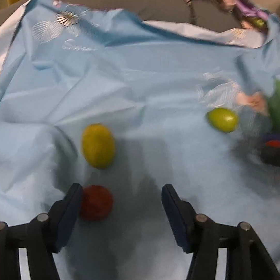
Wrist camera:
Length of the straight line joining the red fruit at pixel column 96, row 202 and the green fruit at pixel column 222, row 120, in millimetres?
Around 183 millimetres, point to point.
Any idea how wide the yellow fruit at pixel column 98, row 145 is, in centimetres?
Probably around 3.2 centimetres.
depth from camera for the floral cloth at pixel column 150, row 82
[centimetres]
About 23.3 centimetres from the camera.
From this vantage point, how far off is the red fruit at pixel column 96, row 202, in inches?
4.7 inches, roughly.
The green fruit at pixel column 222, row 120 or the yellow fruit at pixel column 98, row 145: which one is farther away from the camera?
I think the green fruit.
